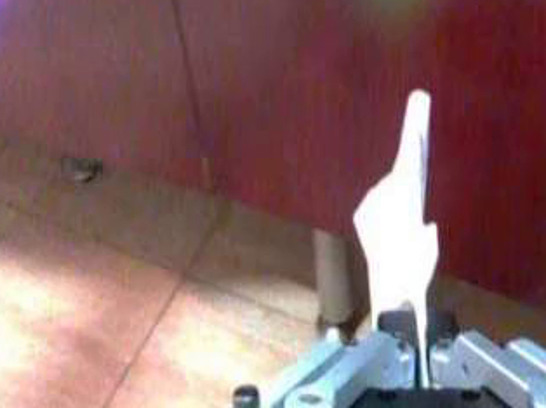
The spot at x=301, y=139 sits 0.572 meters from the camera.
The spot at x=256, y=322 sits 0.853 meters from the camera.
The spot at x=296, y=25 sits 0.506 meters from the camera.
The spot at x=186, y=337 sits 0.851 meters from the camera.
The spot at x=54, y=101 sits 0.730 meters from the camera.
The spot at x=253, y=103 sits 0.578 meters from the camera.
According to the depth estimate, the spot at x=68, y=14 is 0.638 meters from the camera.
